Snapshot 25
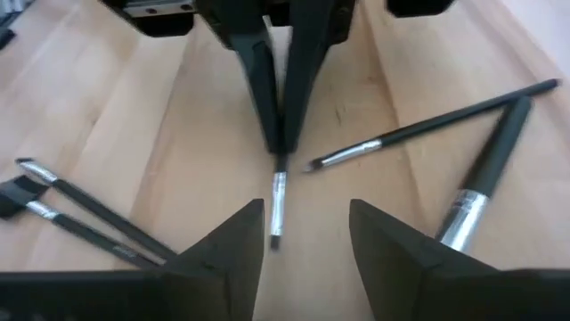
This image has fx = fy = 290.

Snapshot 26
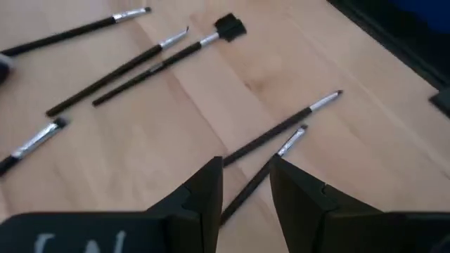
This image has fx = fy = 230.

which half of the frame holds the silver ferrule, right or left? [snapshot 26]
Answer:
Right
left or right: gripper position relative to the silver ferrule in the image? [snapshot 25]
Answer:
Left
